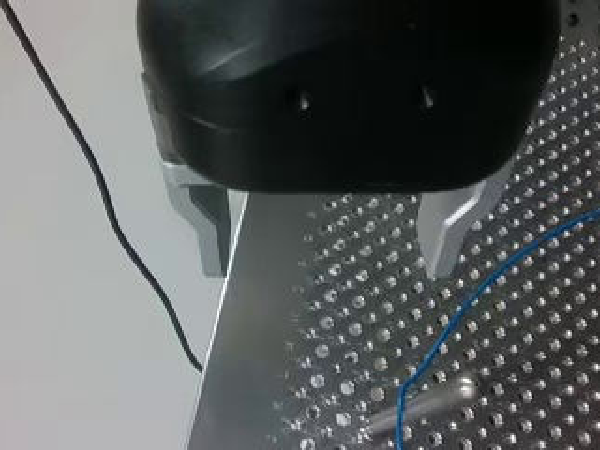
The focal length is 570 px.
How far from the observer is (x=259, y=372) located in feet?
1.212

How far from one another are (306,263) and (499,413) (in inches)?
6.42

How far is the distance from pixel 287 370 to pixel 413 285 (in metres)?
0.111

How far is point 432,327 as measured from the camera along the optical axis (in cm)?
39.9

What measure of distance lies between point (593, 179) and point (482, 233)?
114 millimetres

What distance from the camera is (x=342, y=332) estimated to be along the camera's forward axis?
1.275 ft

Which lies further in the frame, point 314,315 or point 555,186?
point 555,186

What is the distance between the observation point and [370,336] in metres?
0.390

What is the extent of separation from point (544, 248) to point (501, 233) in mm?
33

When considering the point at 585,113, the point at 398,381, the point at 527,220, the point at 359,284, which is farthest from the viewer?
the point at 585,113

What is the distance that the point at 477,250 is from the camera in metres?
0.433

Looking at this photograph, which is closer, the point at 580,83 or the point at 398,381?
the point at 398,381

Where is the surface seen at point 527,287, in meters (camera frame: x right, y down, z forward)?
(0.168, 0.047, 0.427)

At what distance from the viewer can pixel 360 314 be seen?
15.59 inches

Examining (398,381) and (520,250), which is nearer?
(398,381)

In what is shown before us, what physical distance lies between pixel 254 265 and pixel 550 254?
224mm

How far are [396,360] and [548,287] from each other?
133 mm

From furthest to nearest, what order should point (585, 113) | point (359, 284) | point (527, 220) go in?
1. point (585, 113)
2. point (527, 220)
3. point (359, 284)

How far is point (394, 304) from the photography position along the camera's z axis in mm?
403

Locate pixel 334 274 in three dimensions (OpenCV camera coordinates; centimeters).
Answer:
(2.5, 3.5, 40.6)

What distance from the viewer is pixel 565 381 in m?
0.396

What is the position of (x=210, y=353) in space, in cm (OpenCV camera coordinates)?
(-5.8, 8.4, 37.0)

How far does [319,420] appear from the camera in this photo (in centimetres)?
36.2
